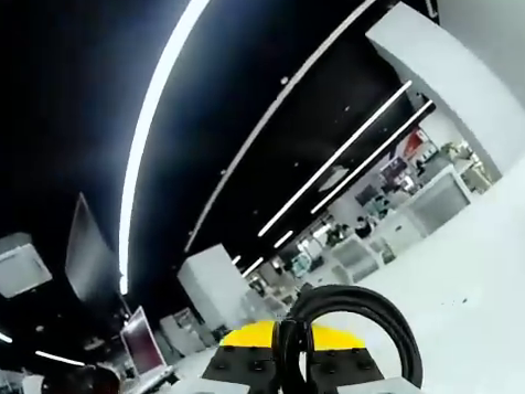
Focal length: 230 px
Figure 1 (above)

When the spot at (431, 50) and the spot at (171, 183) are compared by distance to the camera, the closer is the spot at (431, 50).
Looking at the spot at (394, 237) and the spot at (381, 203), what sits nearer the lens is the spot at (394, 237).
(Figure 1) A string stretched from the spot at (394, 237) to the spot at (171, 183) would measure 2.72 m.
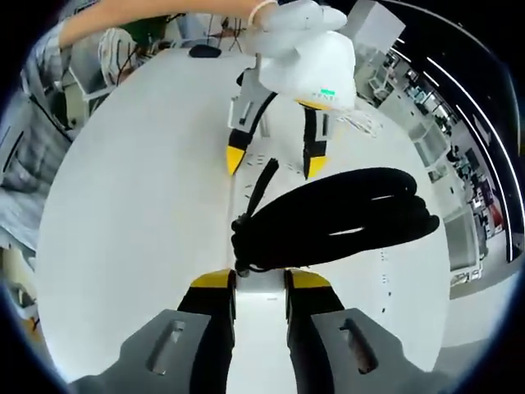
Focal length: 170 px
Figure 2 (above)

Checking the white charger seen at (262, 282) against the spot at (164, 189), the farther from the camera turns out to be the spot at (164, 189).
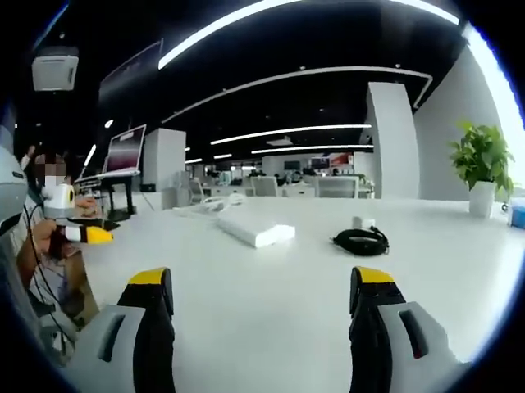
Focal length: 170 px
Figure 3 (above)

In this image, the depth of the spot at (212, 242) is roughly 0.34 m.
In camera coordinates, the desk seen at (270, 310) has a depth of 0.14 m.
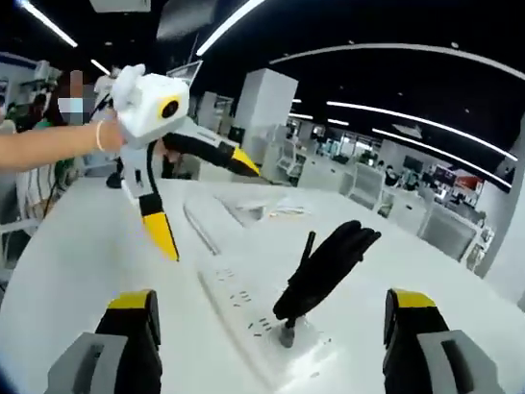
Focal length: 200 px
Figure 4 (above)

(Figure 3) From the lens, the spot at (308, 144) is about 4.90 m away.
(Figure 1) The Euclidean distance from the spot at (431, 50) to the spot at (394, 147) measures 3.00 m.
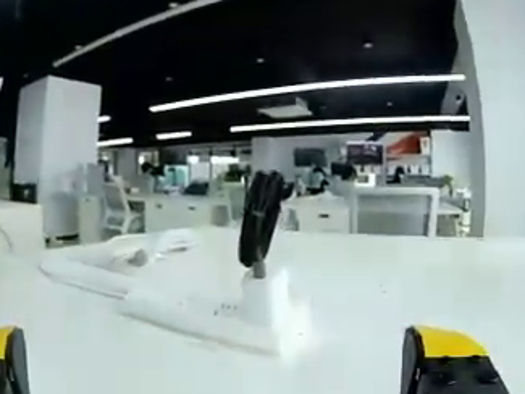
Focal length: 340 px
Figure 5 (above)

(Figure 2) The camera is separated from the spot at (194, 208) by 0.20 m.
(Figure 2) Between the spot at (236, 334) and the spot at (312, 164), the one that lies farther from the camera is the spot at (312, 164).
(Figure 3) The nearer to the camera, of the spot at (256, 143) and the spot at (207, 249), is the spot at (207, 249).
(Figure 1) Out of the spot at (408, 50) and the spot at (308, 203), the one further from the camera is the spot at (308, 203).
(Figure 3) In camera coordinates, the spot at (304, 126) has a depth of 4.40 m.
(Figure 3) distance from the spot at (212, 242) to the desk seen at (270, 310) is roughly 0.22 m
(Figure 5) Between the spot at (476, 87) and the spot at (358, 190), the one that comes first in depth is the spot at (358, 190).
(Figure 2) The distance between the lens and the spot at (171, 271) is 0.16 m.
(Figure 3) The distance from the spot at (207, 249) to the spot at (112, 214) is 0.55 m.
